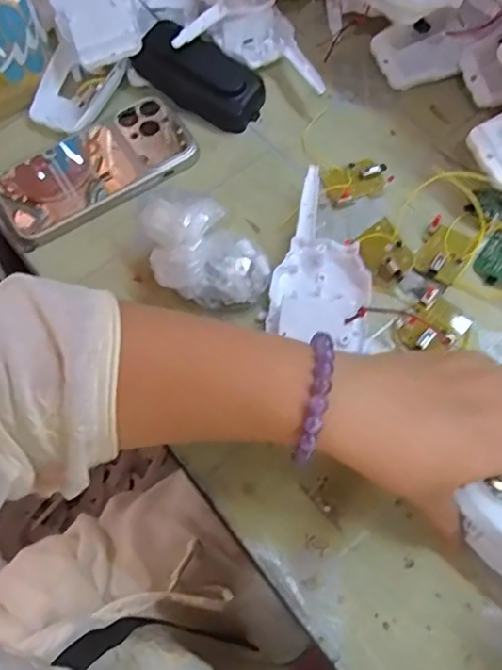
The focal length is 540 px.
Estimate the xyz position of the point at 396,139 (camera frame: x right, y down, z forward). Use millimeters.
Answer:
(114, -153, 422)

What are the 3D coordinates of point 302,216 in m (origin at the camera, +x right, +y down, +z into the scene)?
(0.036, -0.082, 0.374)

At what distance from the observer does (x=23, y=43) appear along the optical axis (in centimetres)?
41.2

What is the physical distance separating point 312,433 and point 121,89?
0.352 metres

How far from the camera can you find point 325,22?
18.13 inches

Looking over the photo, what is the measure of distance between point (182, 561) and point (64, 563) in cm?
9.2

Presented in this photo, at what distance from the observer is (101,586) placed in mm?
408

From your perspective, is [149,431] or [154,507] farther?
[154,507]

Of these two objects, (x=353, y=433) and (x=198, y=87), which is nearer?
(x=353, y=433)

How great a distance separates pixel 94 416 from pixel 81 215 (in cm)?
20.7

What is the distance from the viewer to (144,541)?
1.430 feet

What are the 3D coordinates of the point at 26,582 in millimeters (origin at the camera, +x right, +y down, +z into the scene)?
(-172, 190, 425)

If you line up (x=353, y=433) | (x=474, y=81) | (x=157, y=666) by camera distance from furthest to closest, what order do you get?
1. (x=474, y=81)
2. (x=157, y=666)
3. (x=353, y=433)

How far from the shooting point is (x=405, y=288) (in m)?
0.368

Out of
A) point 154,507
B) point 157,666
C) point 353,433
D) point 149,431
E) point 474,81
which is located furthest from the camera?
point 154,507

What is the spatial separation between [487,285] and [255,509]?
0.692ft

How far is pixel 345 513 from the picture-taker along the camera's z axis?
312 mm

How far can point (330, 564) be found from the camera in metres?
0.302

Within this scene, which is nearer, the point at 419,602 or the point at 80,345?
the point at 80,345

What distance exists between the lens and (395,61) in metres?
0.432

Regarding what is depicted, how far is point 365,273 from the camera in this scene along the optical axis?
35.4 cm

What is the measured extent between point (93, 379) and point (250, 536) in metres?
0.133

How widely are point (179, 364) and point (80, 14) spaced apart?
1.062 feet
